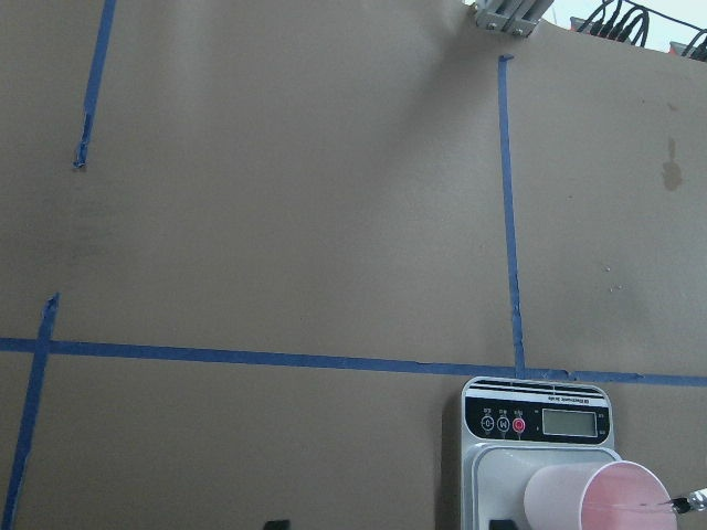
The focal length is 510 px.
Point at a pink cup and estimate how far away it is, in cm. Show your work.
Pixel: (576, 494)
Endpoints: (525, 495), (667, 495)
Span in the image = 667 - 525 = 142 px
Actual span ≈ 9.8 cm
Depth = focal length * actual span / span in the image = 510 * 9.8 / 142 = 35.2 cm
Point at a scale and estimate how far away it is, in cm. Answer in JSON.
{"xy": [521, 425], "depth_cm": 44.4}
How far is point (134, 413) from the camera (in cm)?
38.9
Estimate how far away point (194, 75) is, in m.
0.472
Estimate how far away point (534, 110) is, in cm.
56.1
